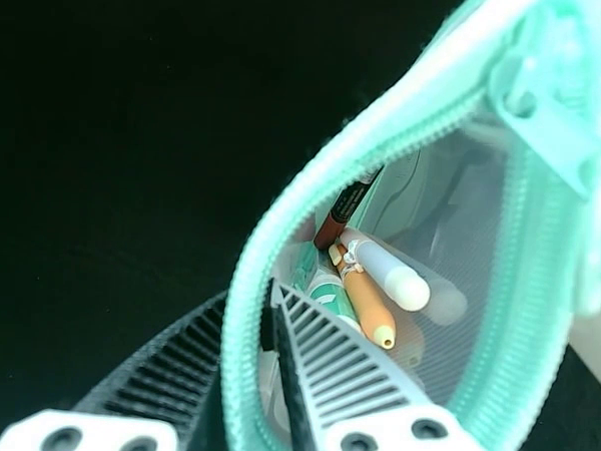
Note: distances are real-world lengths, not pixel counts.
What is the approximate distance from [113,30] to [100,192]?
0.076 m

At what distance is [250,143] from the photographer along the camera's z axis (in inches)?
8.54

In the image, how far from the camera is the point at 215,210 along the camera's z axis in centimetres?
22.0

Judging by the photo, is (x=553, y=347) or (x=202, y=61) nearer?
(x=553, y=347)

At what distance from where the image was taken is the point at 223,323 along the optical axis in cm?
11.0

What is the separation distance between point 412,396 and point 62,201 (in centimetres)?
19.4

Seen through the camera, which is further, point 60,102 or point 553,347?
point 60,102

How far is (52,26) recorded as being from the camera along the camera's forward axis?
0.209m

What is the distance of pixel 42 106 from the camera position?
0.213 metres

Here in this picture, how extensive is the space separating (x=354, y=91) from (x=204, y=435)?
169mm

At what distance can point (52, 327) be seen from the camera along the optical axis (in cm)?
22.5

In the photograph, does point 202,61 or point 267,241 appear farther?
point 202,61

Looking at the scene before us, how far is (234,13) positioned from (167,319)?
14.9 cm

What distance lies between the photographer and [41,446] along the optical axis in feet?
0.230

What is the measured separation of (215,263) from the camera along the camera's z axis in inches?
8.77

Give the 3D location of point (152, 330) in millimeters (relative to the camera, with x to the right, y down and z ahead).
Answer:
(-73, 52, 226)

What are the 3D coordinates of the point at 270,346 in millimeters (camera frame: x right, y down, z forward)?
(-8, 31, 116)
